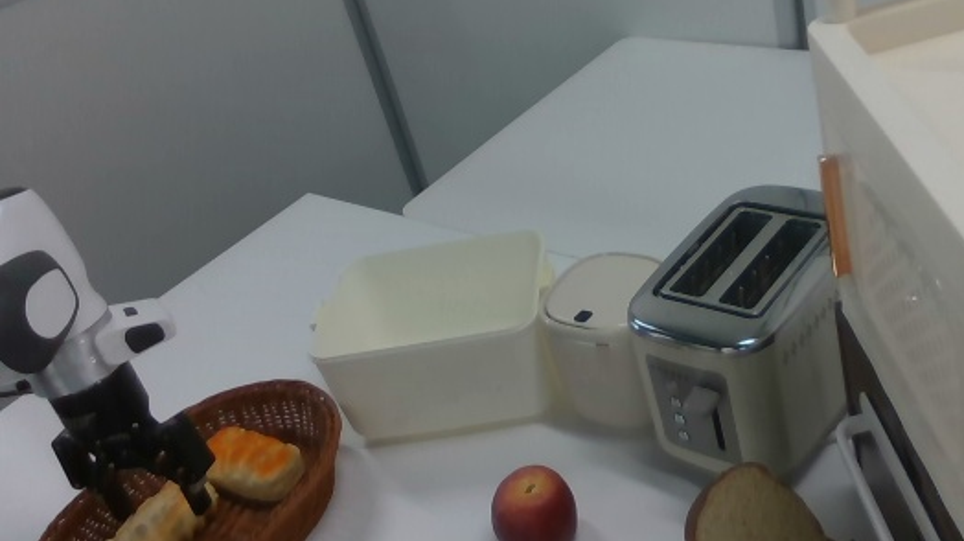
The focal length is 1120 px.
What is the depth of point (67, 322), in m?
0.909
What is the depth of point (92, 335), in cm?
97.6
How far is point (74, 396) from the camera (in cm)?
99.8
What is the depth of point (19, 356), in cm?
86.6
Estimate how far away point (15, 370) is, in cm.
87.0
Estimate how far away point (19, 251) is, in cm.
90.6
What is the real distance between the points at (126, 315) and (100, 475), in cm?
16.7
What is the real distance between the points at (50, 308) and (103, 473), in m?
0.232
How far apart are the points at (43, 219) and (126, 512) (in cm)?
32.4
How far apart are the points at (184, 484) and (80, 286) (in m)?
0.212
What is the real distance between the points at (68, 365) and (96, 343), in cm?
2.9
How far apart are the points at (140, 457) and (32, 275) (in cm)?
22.6
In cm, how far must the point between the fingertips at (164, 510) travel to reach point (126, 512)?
4.4
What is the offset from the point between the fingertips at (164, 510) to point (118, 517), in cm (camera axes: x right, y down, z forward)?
-4.6, 0.8, 0.3
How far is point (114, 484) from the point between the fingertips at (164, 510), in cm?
5.5
